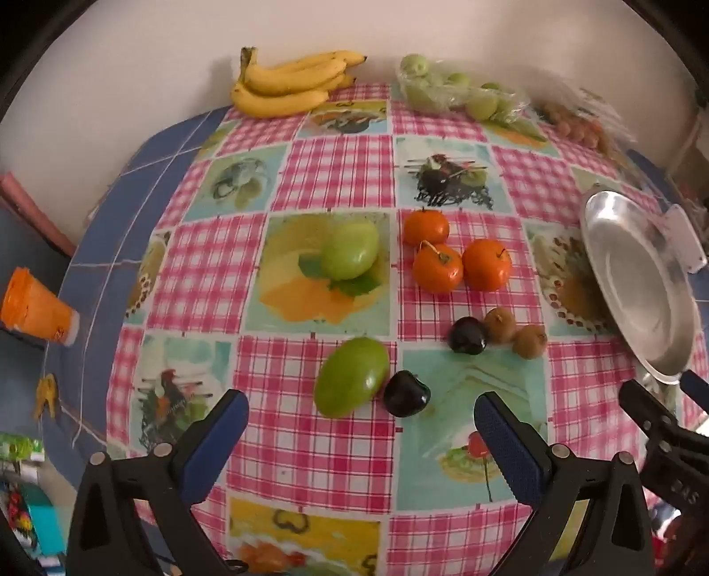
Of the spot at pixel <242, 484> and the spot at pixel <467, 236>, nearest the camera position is the spot at pixel <242, 484>.
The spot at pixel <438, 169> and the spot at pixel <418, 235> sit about twelve centimetres from each other.
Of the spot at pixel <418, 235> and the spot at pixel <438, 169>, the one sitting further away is the spot at pixel <438, 169>.
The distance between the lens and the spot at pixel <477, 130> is twenty-nine centimetres.
